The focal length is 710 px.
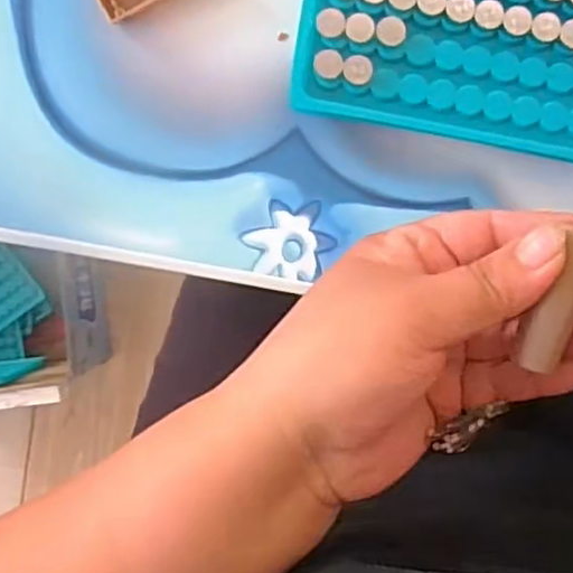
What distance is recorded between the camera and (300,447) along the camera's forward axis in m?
0.221

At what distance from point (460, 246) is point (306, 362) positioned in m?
0.071

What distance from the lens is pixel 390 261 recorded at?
23.6 cm

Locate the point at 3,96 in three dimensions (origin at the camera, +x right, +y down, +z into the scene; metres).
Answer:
(-0.115, -0.078, 0.302)

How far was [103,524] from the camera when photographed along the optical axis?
0.747 ft

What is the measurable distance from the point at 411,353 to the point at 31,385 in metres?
0.589

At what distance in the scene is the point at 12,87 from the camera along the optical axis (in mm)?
301

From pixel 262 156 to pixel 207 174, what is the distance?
0.024 m

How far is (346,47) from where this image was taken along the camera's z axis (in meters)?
0.278

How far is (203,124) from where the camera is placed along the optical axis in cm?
29.9

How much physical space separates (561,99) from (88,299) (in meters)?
0.589

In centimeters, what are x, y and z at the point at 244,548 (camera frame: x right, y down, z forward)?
(-1.2, 8.2, 22.6)

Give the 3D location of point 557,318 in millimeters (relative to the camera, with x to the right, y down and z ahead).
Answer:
(89, 10, 224)

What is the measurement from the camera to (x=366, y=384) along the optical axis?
0.212 meters

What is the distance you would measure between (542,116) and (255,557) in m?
0.196

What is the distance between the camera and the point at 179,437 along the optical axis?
0.227m

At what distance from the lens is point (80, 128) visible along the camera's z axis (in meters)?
0.302
